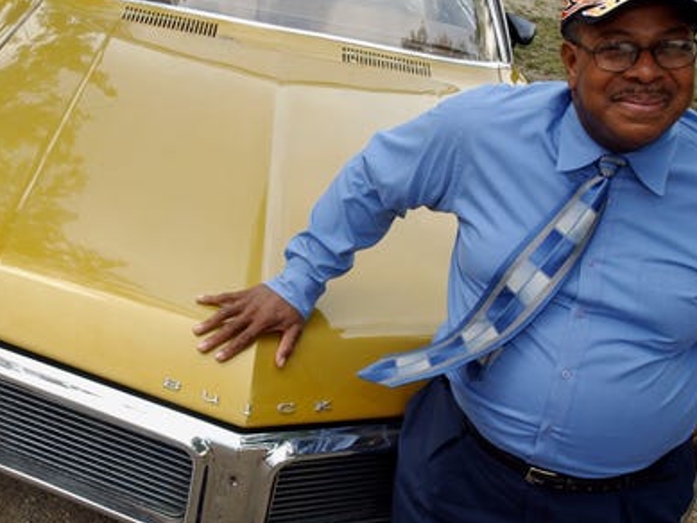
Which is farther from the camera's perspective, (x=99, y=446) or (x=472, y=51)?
(x=472, y=51)

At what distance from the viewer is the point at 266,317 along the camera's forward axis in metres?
1.88

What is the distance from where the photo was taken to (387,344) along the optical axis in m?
2.01

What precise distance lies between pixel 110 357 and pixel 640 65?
118 centimetres

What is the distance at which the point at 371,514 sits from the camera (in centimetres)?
214

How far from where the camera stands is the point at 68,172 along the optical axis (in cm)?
223

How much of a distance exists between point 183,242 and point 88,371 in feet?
1.27

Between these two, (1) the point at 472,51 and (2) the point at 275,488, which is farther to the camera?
(1) the point at 472,51

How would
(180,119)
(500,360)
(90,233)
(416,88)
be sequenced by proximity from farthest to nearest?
(416,88) → (180,119) → (90,233) → (500,360)

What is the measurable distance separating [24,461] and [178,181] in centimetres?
77

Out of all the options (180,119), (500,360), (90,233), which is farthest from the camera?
(180,119)

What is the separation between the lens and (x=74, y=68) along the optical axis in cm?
270

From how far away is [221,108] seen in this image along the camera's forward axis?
2.65 metres

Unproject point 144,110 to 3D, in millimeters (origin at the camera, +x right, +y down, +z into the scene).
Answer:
(-593, -439, 2555)

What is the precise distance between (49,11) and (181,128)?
949mm

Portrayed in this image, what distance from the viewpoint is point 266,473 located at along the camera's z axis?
1.85 m

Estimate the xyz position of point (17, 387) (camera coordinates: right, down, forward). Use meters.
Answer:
(-0.70, 0.27, 1.88)

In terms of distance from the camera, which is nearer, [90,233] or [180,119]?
[90,233]

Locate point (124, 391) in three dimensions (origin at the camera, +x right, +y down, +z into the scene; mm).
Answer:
(-469, 271, 1855)

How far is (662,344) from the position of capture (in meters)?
1.64

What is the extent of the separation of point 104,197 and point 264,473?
794mm

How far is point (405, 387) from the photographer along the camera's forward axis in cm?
200

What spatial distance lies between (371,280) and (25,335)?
803mm
